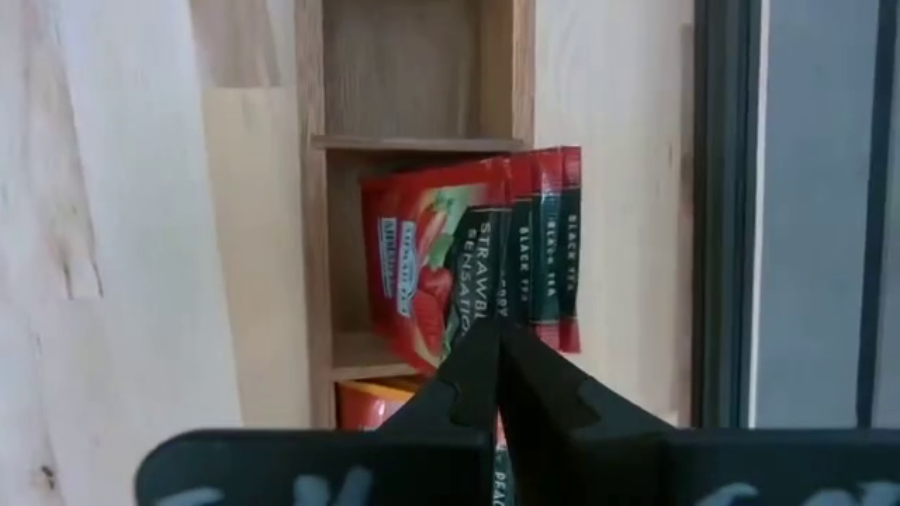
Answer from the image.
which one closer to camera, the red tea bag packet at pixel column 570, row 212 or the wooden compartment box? The red tea bag packet.
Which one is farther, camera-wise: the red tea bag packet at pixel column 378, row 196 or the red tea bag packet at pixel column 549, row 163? The red tea bag packet at pixel column 378, row 196.
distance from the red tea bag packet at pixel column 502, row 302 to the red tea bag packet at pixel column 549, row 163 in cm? 4.5cm.
